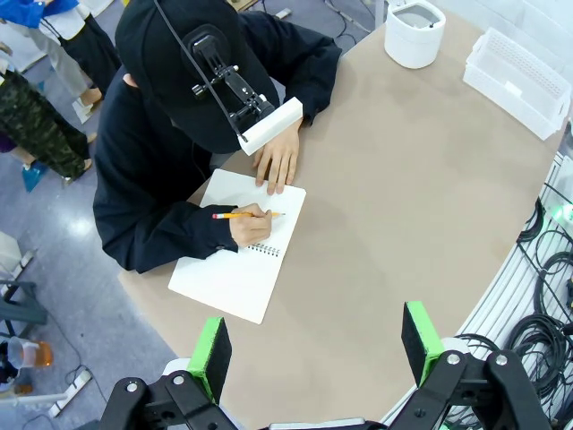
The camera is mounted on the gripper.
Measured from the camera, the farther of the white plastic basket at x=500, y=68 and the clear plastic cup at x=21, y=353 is the clear plastic cup.
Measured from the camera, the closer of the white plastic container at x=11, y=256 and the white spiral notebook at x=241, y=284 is the white spiral notebook.
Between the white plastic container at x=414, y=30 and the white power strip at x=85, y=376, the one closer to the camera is the white plastic container.
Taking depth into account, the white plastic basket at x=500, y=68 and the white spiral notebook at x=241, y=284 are 0.876 m apart.
